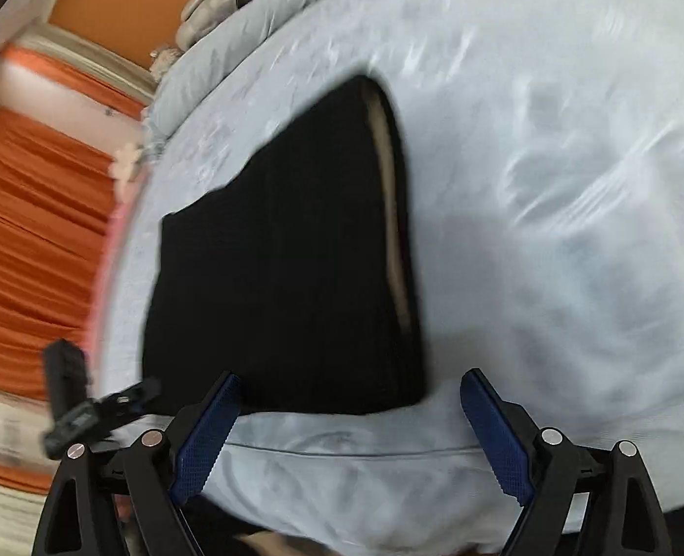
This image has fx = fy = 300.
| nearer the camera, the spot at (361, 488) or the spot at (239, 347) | The spot at (361, 488) |
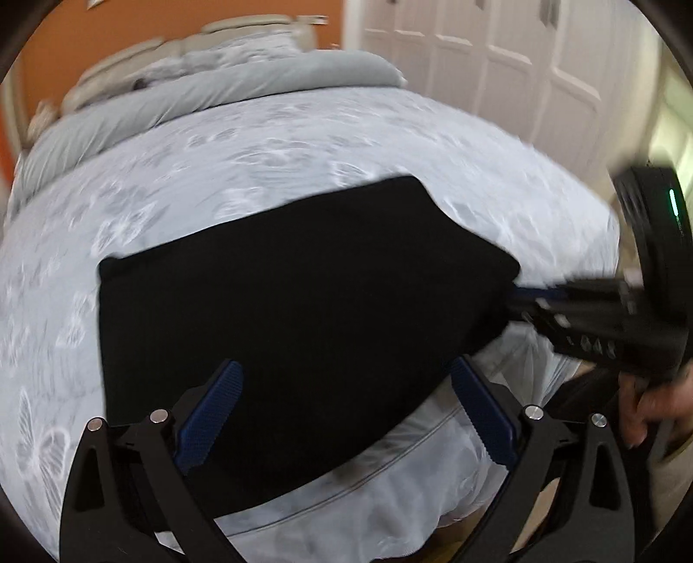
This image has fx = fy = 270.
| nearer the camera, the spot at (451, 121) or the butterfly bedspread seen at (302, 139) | The butterfly bedspread seen at (302, 139) |
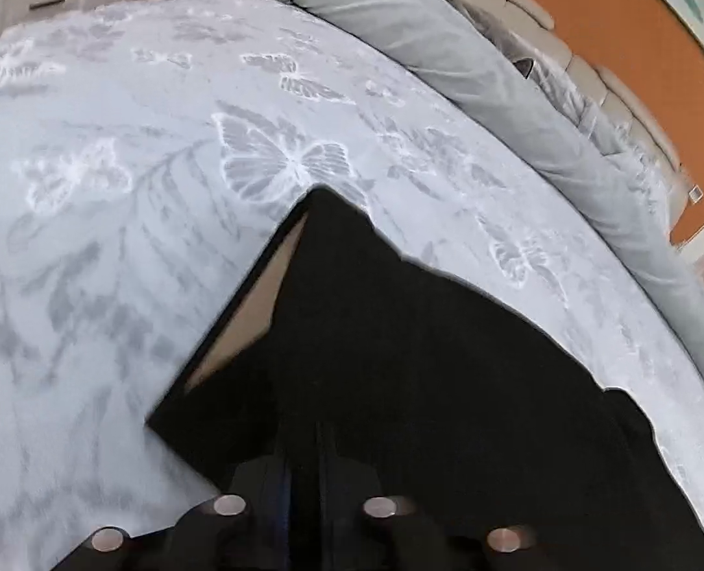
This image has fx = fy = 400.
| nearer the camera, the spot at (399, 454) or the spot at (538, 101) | The spot at (399, 454) |
